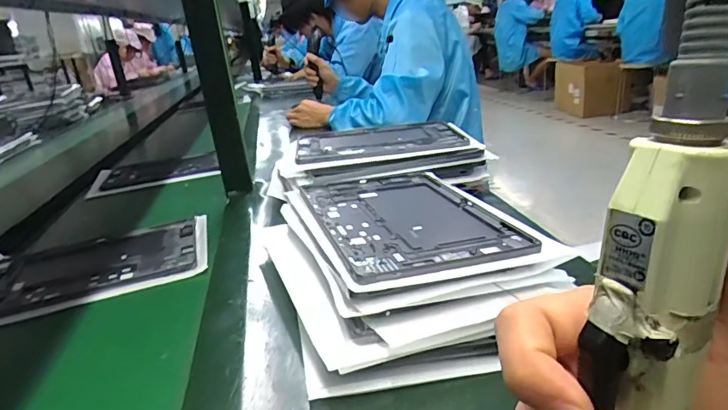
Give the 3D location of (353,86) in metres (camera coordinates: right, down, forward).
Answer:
(-0.031, -0.341, 1.379)

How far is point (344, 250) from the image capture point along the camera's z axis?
1.381 ft

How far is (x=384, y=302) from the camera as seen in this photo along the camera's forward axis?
36.2 cm

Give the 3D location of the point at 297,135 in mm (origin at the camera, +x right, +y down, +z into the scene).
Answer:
(-174, -183, 1262)

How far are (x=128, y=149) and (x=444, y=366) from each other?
2.151 m

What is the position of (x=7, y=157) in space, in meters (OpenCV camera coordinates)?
(-0.921, -0.123, 1.240)

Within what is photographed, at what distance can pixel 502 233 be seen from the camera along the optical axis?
444 millimetres

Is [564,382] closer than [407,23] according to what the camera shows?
Yes

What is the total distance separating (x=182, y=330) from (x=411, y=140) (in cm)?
44.2

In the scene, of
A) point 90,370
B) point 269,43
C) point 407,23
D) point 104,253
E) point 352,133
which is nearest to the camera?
point 90,370

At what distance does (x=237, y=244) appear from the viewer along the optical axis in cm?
59.0

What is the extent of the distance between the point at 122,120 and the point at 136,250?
5.592 feet

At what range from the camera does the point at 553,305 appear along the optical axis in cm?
17.7

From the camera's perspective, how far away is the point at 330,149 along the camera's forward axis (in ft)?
2.369

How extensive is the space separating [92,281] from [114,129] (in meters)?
1.637

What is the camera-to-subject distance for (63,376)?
1.389 feet

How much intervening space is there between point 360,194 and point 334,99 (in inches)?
36.51

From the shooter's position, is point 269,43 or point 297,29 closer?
point 297,29

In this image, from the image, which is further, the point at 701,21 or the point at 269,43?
the point at 269,43

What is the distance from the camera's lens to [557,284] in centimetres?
40.3

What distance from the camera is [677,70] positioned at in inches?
5.29

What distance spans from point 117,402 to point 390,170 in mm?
404

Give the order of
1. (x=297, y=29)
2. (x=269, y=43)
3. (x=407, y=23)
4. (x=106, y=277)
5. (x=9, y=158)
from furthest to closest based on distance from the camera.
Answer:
(x=269, y=43)
(x=297, y=29)
(x=9, y=158)
(x=407, y=23)
(x=106, y=277)
